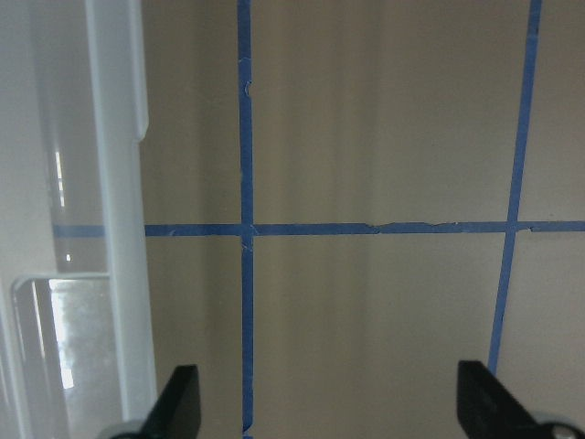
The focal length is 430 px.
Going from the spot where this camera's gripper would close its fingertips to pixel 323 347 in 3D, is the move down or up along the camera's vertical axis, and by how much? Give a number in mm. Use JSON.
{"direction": "down", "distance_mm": 62}

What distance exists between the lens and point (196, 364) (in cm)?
38.6

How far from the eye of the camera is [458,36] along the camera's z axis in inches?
13.50

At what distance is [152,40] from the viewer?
0.320 metres

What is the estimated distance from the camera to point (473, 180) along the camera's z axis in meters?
0.373

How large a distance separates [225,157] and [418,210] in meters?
0.173

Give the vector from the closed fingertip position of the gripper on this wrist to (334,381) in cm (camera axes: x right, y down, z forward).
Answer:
(2.6, 9.7, 24.6)

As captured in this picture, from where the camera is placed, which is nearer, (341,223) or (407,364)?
(341,223)

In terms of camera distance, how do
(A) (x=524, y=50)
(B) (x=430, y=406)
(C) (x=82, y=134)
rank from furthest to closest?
(B) (x=430, y=406) → (A) (x=524, y=50) → (C) (x=82, y=134)

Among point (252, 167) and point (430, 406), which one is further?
point (430, 406)

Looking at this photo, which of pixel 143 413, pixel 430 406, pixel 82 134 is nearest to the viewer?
pixel 82 134

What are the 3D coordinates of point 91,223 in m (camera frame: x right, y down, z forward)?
(-0.165, 0.003, 0.346)

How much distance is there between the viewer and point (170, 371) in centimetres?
38.5

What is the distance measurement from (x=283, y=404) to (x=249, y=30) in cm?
33.2

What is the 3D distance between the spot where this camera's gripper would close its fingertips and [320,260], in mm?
217

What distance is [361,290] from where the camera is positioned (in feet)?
1.269

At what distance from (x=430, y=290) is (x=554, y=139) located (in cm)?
17.2

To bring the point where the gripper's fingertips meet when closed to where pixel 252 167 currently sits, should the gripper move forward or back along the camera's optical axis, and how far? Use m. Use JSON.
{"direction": "forward", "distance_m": 0.190}

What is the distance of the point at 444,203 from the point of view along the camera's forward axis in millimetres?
375

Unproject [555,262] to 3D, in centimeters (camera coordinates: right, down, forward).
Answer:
(24.7, 4.1, 40.2)

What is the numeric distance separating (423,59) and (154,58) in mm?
212

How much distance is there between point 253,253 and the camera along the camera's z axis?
0.367 meters

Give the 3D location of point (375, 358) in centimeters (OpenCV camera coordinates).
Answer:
(7.7, 13.3, 40.5)

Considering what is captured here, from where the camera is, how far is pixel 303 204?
1.187 ft

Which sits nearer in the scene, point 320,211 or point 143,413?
point 320,211

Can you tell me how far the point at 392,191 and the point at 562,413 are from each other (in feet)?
1.029
